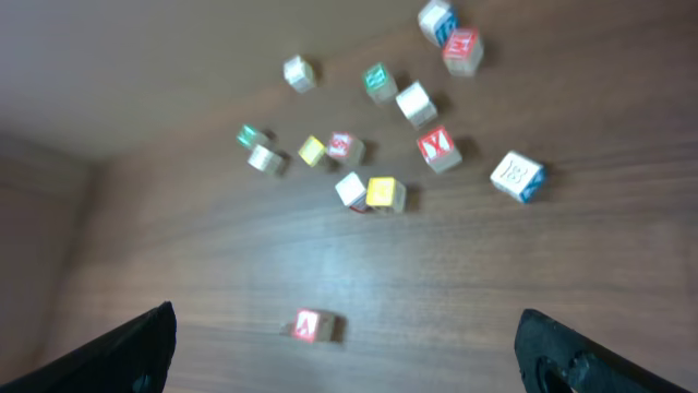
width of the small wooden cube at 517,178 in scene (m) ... 0.040
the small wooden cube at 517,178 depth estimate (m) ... 0.305
